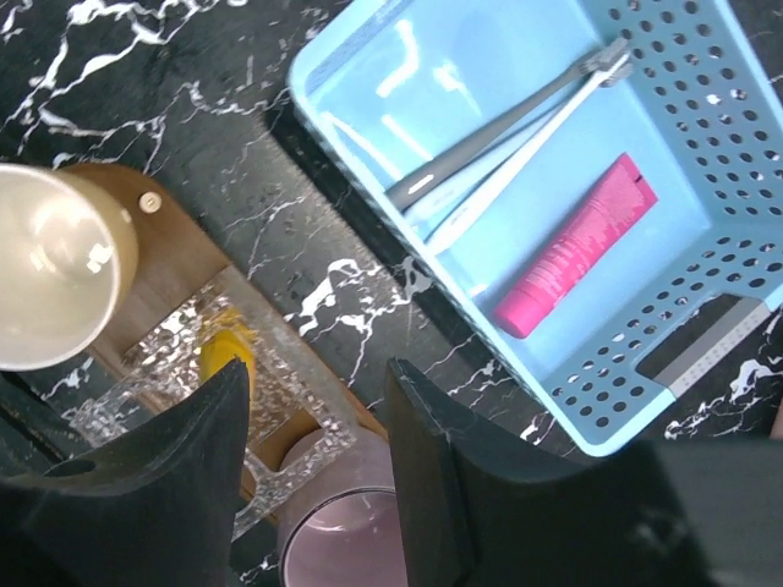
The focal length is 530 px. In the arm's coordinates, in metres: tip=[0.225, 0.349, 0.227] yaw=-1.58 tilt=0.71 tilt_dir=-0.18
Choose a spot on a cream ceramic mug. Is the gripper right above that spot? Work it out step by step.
Cream ceramic mug: pixel (16, 237)
Where the gripper would land: (262, 271)
Error right in the picture ≈ -0.127 m
Error up in the picture ≈ 0.028 m
Picture right, in the arm's axes = (cos(yaw), sin(yaw)) = (cos(-1.58), sin(-1.58)) = (-0.009, -1.000)
Picture up, in the arm's axes = (-sin(yaw), cos(yaw)) = (1.000, -0.009)
Move = error right × picture right + error up × picture up = -0.127 × (-0.009, -1.000) + 0.028 × (1.000, -0.009) = (0.029, 0.127) m
New position = tip + move = (0.225, 0.349) + (0.029, 0.127) = (0.254, 0.476) m
Length of the move = √(0.029² + 0.127²) = 0.130 m
Lined up (within 0.02 m)? 0.130 ≥ 0.02, so no
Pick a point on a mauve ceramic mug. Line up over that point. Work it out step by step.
Mauve ceramic mug: pixel (340, 543)
Where the gripper would land: (262, 271)
Error right in the picture ≈ 0.045 m
Error up in the picture ≈ -0.173 m
Picture right, in the arm's axes = (cos(yaw), sin(yaw)) = (cos(-1.58), sin(-1.58)) = (-0.009, -1.000)
Picture up, in the arm's axes = (-sin(yaw), cos(yaw)) = (1.000, -0.009)
Move = error right × picture right + error up × picture up = 0.045 × (-0.009, -1.000) + (-0.173) × (1.000, -0.009) = (-0.173, -0.043) m
New position = tip + move = (0.225, 0.349) + (-0.173, -0.043) = (0.052, 0.306) m
Length of the move = √((-0.173)² + (-0.043)²) = 0.178 m
Lined up before the move (within 0.02 m)? 0.178 ≥ 0.02, so no
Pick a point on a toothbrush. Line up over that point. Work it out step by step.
Toothbrush: pixel (617, 67)
Where the gripper would land: (262, 271)
Error right in the picture ≈ 0.233 m
Error up in the picture ≈ 0.133 m
Picture right, in the arm's axes = (cos(yaw), sin(yaw)) = (cos(-1.58), sin(-1.58)) = (-0.009, -1.000)
Picture up, in the arm's axes = (-sin(yaw), cos(yaw)) = (1.000, -0.009)
Move = error right × picture right + error up × picture up = 0.233 × (-0.009, -1.000) + 0.133 × (1.000, -0.009) = (0.131, -0.234) m
New position = tip + move = (0.225, 0.349) + (0.131, -0.234) = (0.356, 0.115) m
Length of the move = √(0.131² + (-0.234)²) = 0.268 m
Lined up before the move (within 0.02 m)? 0.268 ≥ 0.02, so no
